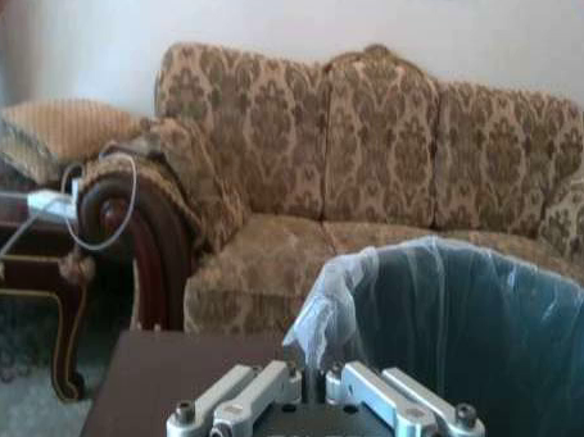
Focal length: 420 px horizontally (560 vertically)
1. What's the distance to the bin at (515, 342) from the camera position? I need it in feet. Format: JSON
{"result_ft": 0.9}
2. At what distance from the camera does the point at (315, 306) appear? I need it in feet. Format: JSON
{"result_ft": 0.7}
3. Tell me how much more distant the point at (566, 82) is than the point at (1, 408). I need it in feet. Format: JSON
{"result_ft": 3.1}
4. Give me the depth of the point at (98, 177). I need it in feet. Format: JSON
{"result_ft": 4.1}
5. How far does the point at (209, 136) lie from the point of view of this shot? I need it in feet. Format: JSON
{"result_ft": 5.9}
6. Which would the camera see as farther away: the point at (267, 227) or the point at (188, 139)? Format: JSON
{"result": "point at (267, 227)"}
